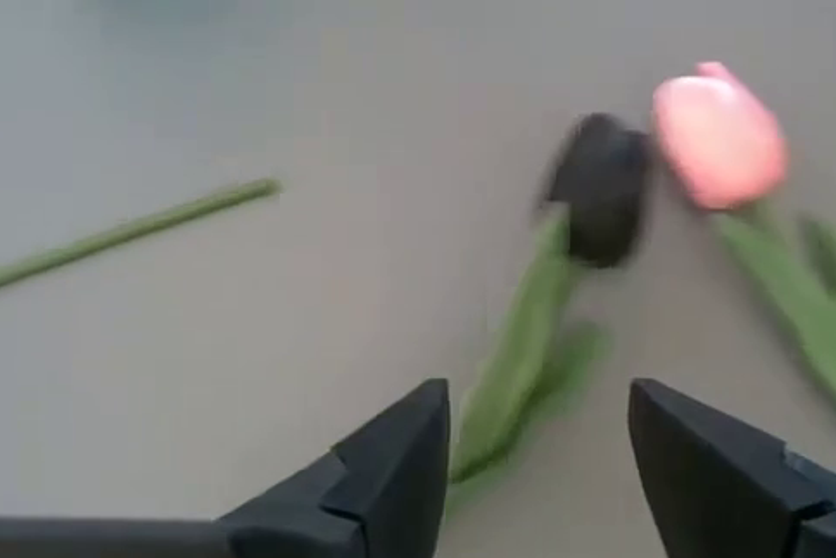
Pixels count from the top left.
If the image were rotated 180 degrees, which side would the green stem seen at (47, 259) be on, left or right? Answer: right
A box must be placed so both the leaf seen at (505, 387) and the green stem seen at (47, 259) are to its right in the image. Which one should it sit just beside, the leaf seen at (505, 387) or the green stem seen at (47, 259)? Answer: the green stem
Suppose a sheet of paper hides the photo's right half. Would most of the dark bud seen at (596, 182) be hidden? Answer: yes
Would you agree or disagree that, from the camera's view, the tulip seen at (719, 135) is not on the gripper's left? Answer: agree
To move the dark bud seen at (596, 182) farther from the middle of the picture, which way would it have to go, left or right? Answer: right
